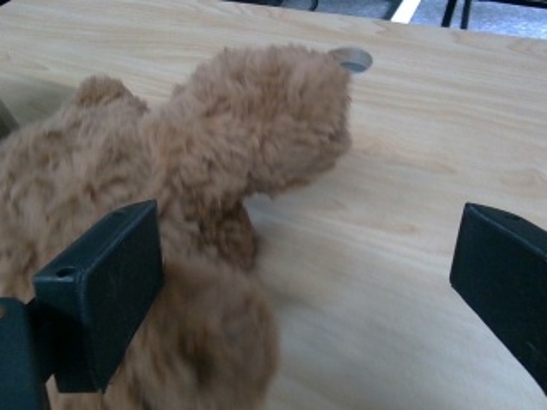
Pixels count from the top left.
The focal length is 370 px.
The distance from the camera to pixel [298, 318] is 20.9cm.
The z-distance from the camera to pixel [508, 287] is 7.9cm.
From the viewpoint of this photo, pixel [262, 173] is 17.9cm away.
